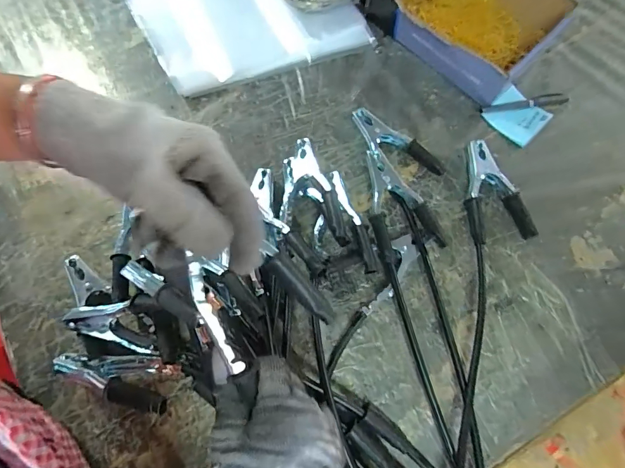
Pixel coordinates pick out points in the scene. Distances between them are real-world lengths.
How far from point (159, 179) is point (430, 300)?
0.37 m

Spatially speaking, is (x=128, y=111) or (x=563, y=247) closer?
(x=128, y=111)

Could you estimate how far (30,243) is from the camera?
0.49 metres

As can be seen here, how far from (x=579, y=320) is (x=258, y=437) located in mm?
442

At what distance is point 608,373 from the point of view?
0.46 metres

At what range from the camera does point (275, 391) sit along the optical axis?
0.779 feet

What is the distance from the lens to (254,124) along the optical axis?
558mm

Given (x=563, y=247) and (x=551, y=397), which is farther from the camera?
(x=563, y=247)

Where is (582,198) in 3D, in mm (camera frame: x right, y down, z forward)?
(364, -47, 523)

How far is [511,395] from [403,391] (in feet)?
0.42

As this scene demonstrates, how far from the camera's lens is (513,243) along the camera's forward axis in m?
0.50

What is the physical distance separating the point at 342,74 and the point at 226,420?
0.51 metres

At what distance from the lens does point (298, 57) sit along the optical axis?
589mm

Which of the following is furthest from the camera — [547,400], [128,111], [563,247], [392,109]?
[392,109]

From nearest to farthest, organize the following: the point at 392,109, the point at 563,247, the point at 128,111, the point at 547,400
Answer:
the point at 128,111 < the point at 547,400 < the point at 563,247 < the point at 392,109

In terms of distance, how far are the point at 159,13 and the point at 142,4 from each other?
33 mm

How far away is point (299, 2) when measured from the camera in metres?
0.59

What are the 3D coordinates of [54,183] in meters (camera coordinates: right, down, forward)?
(-0.348, -0.068, 0.525)

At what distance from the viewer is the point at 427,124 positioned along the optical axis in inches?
22.12

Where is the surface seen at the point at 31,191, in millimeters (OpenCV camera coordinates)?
(-378, -57, 524)

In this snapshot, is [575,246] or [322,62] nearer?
[575,246]

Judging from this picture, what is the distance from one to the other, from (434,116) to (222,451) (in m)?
0.51

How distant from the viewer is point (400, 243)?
1.588ft
